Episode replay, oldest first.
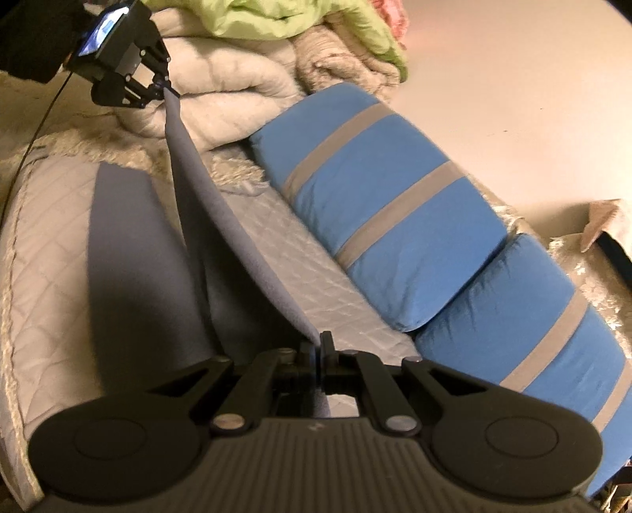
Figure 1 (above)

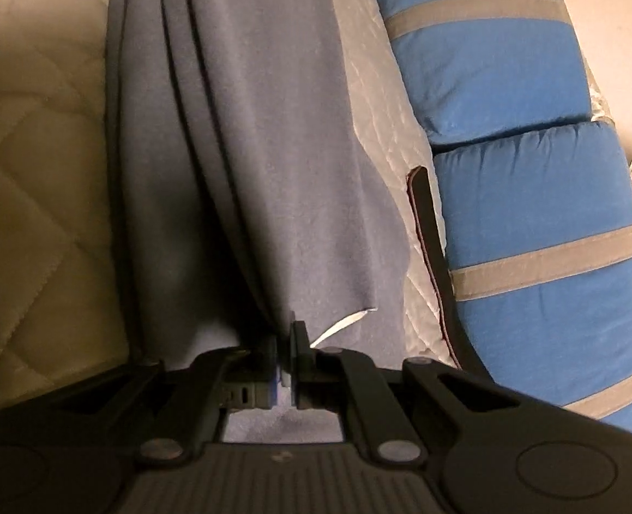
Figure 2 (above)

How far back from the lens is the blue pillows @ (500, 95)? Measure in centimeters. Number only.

50.0

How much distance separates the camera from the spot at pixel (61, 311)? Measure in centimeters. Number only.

10.7

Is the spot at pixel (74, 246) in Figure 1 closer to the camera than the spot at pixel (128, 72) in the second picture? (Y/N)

N

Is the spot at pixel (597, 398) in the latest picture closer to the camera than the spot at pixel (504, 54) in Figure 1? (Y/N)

Y

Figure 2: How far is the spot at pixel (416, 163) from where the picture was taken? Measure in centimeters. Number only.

47.1

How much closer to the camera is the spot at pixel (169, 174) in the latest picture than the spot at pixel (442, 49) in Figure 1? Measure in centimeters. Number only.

66.6

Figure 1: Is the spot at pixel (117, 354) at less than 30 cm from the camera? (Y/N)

Y

